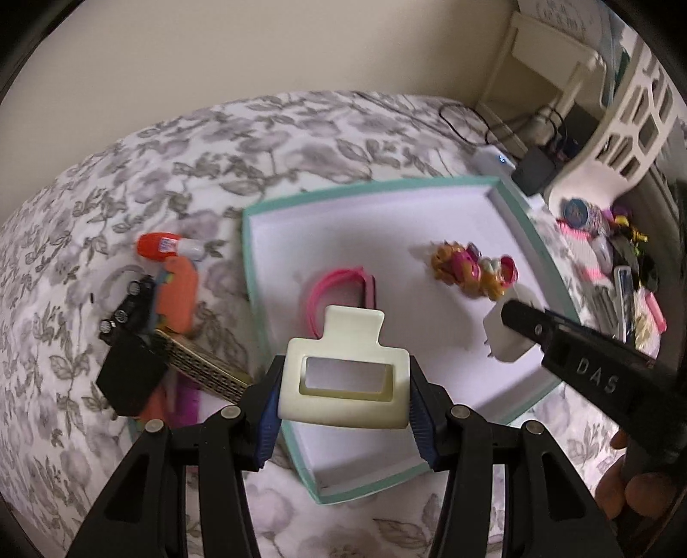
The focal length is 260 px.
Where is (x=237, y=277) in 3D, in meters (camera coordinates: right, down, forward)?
(-0.089, -0.015, 0.211)

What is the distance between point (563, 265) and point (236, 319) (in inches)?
15.29

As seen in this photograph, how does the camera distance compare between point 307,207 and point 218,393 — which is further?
point 307,207

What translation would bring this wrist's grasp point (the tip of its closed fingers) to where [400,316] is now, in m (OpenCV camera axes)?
(0.047, -0.018, 0.077)

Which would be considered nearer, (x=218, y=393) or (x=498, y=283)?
(x=218, y=393)

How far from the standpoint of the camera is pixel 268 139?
0.937ft

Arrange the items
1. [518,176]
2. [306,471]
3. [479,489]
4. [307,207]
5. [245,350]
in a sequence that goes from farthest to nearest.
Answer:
[518,176] → [307,207] → [245,350] → [306,471] → [479,489]

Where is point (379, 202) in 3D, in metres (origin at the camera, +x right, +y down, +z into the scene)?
(0.037, -0.092, 0.248)

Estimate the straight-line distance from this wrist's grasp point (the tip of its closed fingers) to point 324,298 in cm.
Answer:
8.4

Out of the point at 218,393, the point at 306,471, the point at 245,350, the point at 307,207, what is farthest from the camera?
the point at 307,207

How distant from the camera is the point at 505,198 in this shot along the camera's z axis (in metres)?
0.259

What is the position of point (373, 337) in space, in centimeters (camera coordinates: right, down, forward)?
(1.2, 1.7, 10.5)

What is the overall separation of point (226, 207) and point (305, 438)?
0.729ft

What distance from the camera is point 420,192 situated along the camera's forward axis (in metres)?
0.252

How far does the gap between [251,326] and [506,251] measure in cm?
26.8

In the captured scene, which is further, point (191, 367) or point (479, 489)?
point (191, 367)

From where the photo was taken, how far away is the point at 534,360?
20.2 centimetres

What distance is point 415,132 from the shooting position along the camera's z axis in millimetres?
321

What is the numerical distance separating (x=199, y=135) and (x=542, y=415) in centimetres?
54.0

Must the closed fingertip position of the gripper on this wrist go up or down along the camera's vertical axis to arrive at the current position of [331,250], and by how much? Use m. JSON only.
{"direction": "up", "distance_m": 0.073}

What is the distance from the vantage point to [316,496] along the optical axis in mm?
126

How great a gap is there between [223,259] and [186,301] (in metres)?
0.053

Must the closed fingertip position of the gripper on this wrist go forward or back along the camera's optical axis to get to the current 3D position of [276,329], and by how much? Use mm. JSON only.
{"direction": "forward", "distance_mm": 64}

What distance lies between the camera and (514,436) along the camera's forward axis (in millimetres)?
63

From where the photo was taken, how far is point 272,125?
30.0 cm

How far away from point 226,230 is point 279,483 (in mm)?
221

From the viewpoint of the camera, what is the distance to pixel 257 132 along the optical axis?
292mm
